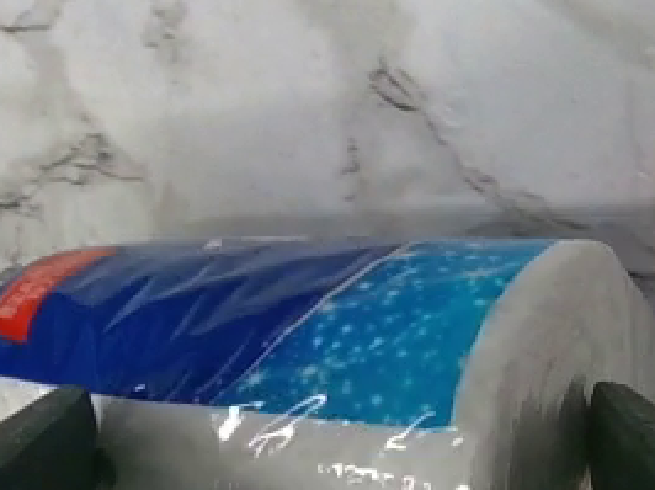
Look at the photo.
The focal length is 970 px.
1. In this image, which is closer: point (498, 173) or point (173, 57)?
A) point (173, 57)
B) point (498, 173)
B) point (498, 173)
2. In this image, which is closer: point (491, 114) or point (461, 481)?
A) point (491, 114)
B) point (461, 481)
B) point (461, 481)
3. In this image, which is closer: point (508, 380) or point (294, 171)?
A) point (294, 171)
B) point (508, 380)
B) point (508, 380)
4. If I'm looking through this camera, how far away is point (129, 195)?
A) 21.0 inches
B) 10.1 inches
B) 10.1 inches
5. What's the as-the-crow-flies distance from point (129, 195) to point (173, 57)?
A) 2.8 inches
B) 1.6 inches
B) 1.6 inches
